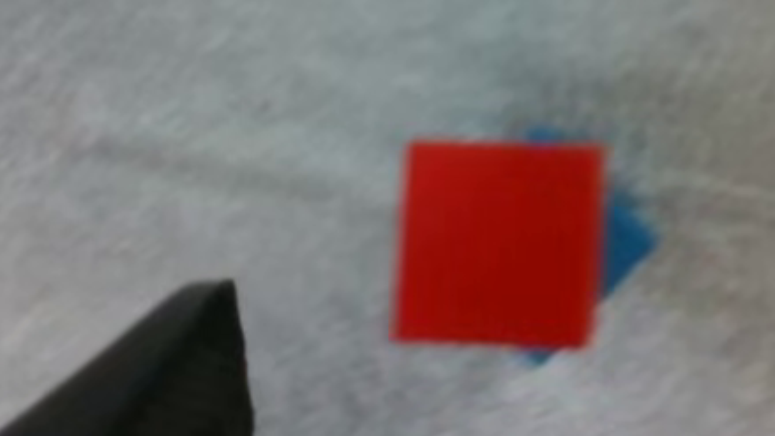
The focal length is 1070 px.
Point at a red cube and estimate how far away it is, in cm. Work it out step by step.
Position in the image: (504, 219)
Endpoints: (400, 237), (601, 248)
Size in the image = √((601 - 400)² + (248 - 237)²) = 201 px
Physical size ≈ 4.0 cm
Distance from the camera = focal length × physical size / size in the image = 1070 × 4.0 / 201 = 21.3 cm
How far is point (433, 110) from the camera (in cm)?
28.3
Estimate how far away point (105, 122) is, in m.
0.293
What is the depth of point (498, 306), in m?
0.213
